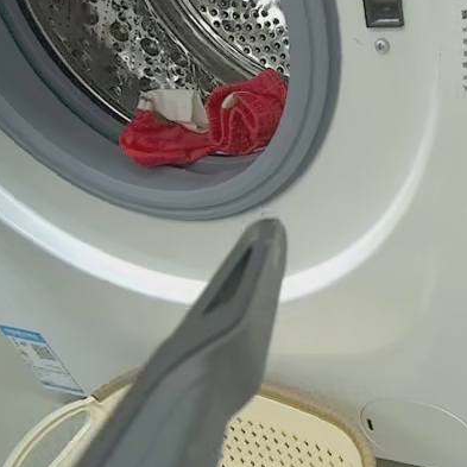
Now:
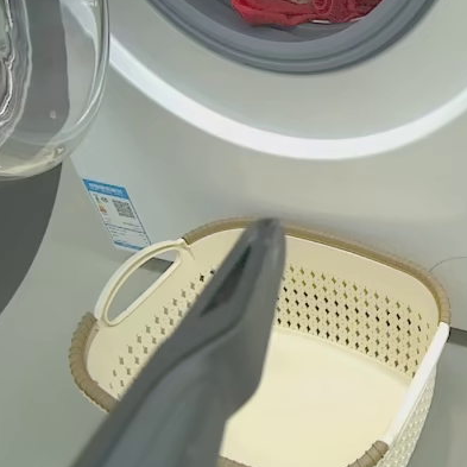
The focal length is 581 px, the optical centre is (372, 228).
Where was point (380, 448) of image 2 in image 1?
out of view
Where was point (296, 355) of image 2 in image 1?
out of view
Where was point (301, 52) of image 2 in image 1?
[193, 200]
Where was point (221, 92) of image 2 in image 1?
[121, 239]
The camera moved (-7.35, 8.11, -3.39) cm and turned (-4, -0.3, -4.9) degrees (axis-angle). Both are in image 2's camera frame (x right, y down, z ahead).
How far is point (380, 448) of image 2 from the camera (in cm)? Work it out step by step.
In image 1: out of view, so can't triangulate
Depth by eye ~ 38.7 cm
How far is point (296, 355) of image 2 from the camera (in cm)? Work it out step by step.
In image 1: out of view, so can't triangulate
Depth by eye ~ 62.6 cm
